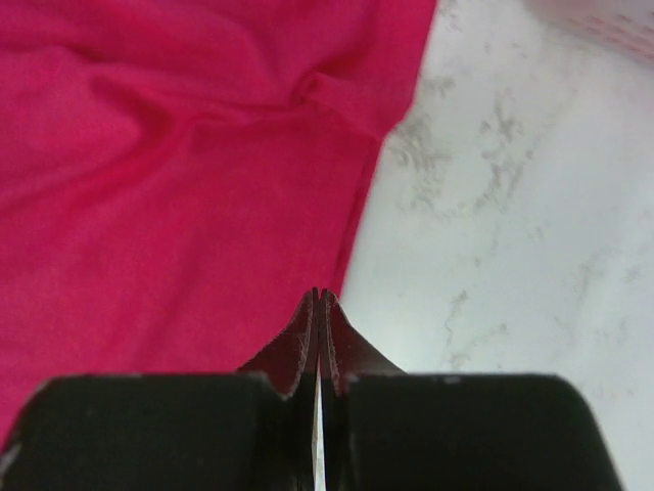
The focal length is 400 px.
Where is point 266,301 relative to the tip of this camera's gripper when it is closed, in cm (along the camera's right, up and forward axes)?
(-2.6, -0.5, 4.0)

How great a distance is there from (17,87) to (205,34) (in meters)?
0.076

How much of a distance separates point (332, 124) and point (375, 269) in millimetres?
71

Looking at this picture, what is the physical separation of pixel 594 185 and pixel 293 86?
157mm

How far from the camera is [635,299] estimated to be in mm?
220

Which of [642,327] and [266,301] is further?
[642,327]

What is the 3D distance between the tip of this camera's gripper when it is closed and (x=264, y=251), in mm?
47

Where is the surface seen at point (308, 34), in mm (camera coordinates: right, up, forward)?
(-7, 87, 163)

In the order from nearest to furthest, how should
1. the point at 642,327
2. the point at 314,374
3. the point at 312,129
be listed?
the point at 314,374, the point at 312,129, the point at 642,327

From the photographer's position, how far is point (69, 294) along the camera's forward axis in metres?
0.176

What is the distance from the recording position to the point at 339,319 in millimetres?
113

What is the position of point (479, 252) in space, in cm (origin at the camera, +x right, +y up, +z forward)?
(7.7, -0.3, 19.9)

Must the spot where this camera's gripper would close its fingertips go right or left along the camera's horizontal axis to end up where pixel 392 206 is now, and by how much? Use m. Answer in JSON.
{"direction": "right", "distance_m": 0.034}

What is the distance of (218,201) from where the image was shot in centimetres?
17.5

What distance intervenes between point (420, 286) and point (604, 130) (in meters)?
0.118

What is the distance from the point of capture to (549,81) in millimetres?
183

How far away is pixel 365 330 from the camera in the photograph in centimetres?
20.1

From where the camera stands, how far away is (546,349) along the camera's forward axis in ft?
0.721

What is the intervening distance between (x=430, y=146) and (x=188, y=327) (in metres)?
0.140

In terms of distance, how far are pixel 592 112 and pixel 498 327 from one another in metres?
0.116

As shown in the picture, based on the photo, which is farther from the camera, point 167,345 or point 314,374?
point 167,345

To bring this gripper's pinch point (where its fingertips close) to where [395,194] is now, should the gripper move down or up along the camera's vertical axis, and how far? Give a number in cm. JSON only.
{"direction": "up", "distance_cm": 4.5}

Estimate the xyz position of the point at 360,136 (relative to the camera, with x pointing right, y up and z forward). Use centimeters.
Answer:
(1.6, 4.9, 17.7)

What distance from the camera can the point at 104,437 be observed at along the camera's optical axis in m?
0.031

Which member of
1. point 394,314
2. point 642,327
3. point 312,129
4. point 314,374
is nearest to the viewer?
point 314,374

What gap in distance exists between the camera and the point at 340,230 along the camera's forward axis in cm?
18.6

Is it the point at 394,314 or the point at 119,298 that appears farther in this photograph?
the point at 394,314
